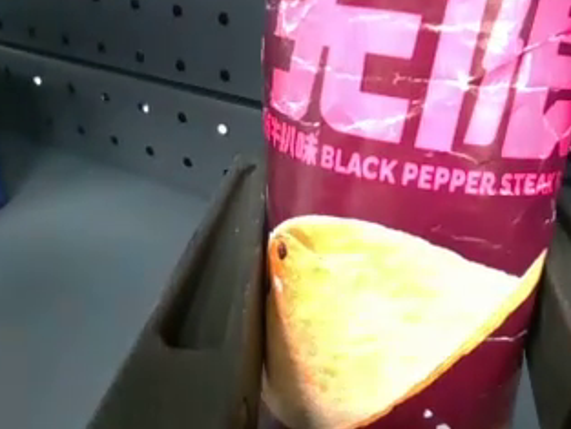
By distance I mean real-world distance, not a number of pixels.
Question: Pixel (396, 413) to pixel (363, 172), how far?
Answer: About 0.038m apart.

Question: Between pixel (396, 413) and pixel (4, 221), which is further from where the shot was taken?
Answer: Pixel (4, 221), I'd say.

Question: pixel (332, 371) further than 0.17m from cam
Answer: No

